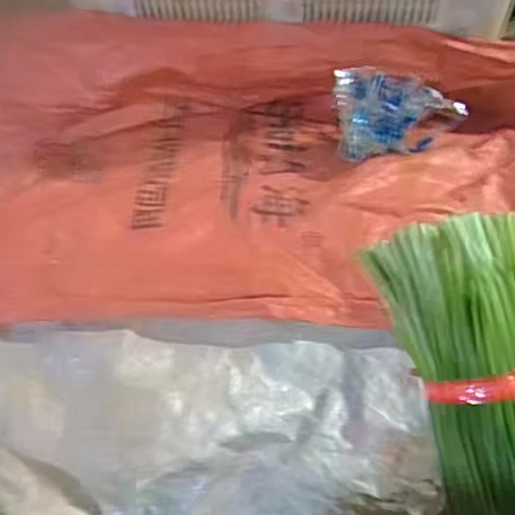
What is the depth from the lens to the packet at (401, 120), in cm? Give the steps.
Edge pixels: (336, 114), (469, 114)
True span across the line of sight ≈ 16.3 cm
Apparent span = 469 - 336 = 133 px
Focal length ≈ 640 px
Distance = focal length * true span / apparent span = 640 * 16.3 / 133 = 78.4 cm
